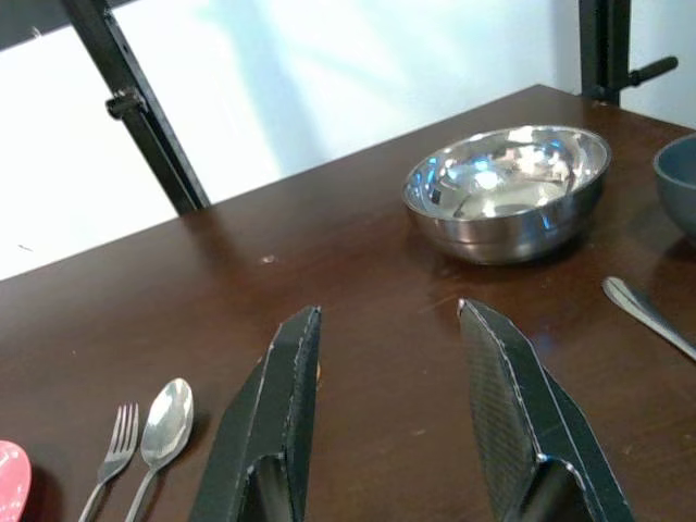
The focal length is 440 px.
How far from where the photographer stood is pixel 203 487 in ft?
0.22

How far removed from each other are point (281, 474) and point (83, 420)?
0.39m

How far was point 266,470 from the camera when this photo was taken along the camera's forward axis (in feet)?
0.22

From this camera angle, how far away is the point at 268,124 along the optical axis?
866mm

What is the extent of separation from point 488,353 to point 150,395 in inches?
14.47

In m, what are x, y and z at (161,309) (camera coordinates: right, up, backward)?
(-0.214, -0.057, -0.503)

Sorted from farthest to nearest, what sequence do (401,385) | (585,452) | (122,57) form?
(122,57) → (401,385) → (585,452)

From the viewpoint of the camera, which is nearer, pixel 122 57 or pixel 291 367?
pixel 291 367

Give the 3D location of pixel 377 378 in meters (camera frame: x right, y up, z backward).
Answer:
(0.020, -0.088, -0.327)

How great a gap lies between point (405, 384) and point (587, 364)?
0.390 feet

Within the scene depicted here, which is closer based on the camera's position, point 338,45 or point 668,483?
point 668,483

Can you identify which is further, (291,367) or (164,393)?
(164,393)

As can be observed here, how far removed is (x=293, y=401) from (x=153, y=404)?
323 millimetres

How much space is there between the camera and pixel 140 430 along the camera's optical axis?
1.146 feet

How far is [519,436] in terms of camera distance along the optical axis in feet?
0.23

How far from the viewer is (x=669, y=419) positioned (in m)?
0.24

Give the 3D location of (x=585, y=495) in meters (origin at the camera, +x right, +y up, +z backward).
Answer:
(0.033, -0.034, -0.063)

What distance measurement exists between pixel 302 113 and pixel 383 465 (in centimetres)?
73.5

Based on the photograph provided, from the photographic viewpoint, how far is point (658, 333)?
0.939ft

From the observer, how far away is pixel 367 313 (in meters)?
0.39

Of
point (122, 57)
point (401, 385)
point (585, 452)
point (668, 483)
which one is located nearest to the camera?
point (585, 452)

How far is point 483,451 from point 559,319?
26.5 cm

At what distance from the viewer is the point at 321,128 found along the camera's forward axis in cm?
89.0
